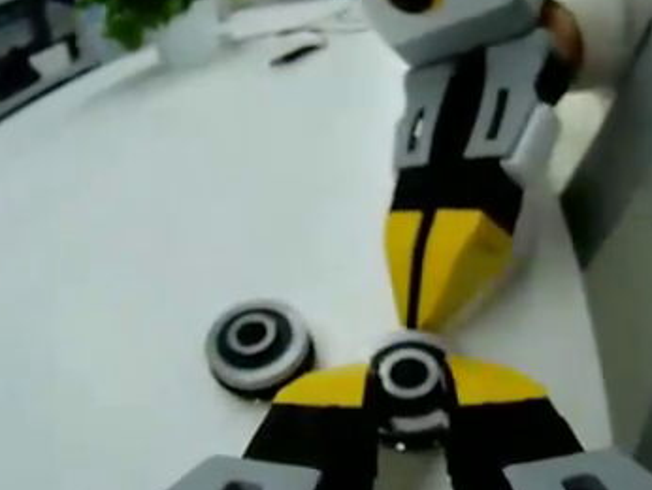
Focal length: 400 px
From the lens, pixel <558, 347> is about 0.139m away.
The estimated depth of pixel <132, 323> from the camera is 0.191m.
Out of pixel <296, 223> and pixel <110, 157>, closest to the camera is pixel <296, 223>.
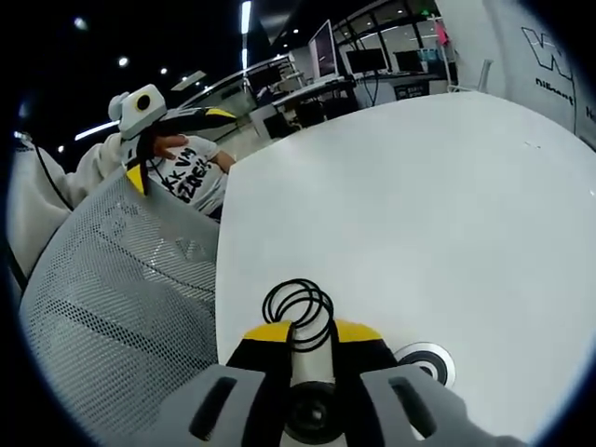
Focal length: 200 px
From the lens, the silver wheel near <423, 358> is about 0.070m away.
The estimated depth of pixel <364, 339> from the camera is 0.080m.
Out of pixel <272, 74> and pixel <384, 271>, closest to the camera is pixel <384, 271>.
